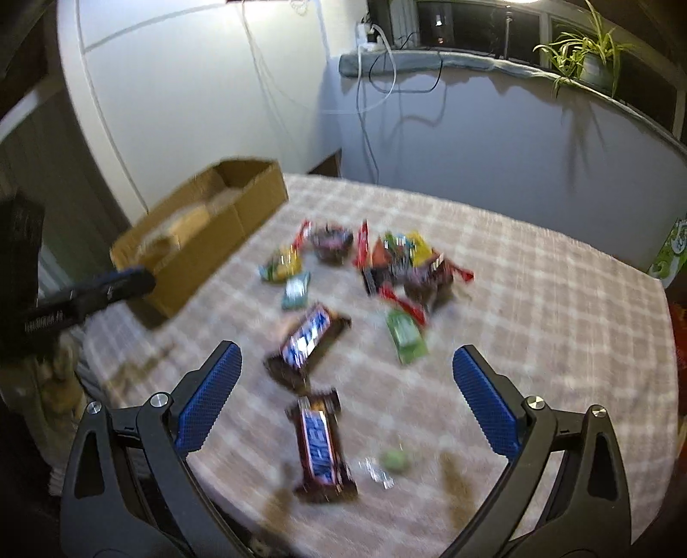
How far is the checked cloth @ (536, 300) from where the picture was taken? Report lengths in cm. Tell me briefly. Roughly 22.1 cm.
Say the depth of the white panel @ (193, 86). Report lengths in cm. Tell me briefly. I'd estimate 36.4 cm.
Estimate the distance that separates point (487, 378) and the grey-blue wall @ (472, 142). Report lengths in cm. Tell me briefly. I get 73.2 cm.
